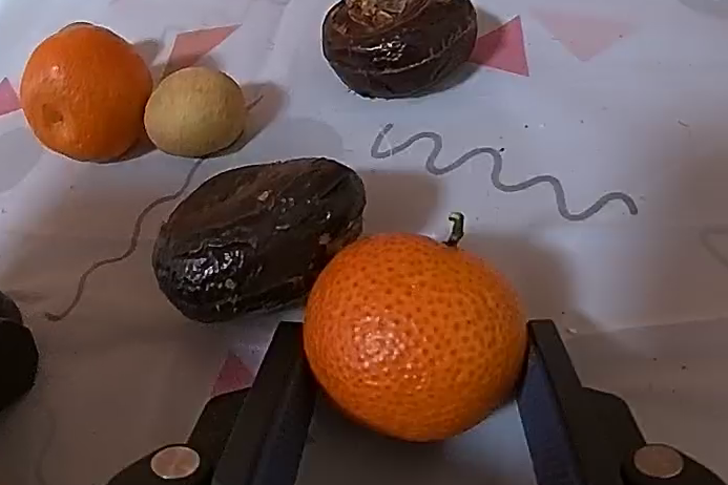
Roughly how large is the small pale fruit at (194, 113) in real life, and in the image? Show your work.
Real span ≈ 2.4 cm
Edges: (194, 67), (194, 156)
Span in pixels = 156 - 67 = 89 px
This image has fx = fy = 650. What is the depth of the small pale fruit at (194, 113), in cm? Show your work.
Distance from the camera = focal length × real span / span in pixels = 650 × 2.4 / 89 = 17.5 cm
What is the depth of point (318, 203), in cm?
11.8
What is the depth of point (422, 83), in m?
0.17
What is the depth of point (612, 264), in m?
0.13
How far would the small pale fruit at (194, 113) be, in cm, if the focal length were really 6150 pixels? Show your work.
Distance from the camera = focal length × real span / span in pixels = 6150 × 2.4 / 89 = 165.8 cm
